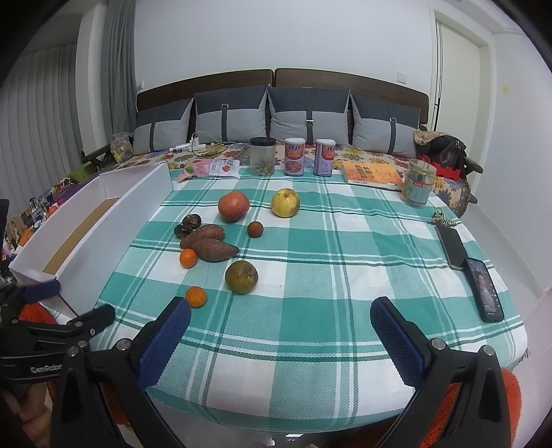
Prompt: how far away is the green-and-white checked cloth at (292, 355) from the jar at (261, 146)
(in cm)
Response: 57.6

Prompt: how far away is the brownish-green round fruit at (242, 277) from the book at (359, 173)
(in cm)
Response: 54.5

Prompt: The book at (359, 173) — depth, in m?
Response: 0.645

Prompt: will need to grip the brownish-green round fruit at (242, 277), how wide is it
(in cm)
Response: 4.6

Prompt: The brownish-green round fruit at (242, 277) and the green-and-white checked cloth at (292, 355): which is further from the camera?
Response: brownish-green round fruit

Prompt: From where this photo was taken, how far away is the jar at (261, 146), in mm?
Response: 616

